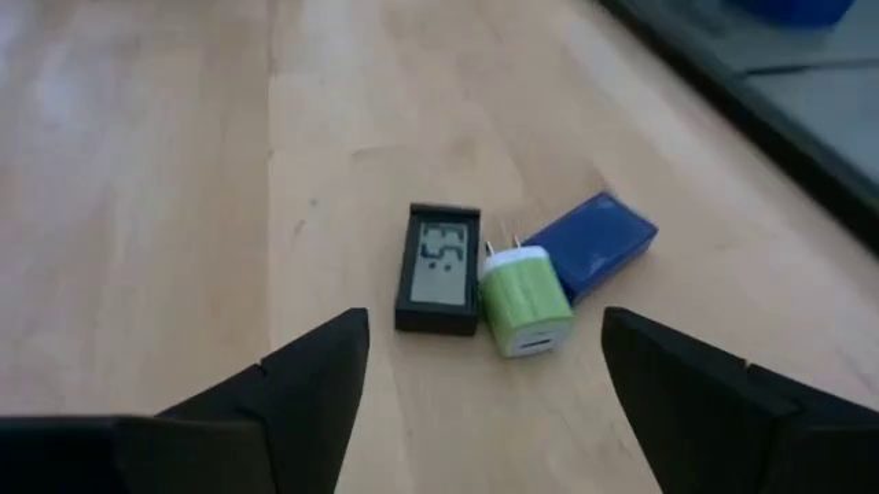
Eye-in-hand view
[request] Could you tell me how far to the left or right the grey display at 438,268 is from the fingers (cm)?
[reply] left by 1.2 cm
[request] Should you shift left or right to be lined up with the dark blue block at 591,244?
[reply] right
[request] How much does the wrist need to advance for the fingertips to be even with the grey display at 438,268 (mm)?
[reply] approximately 82 mm
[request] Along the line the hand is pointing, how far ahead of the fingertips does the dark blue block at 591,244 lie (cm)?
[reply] approximately 9.4 cm
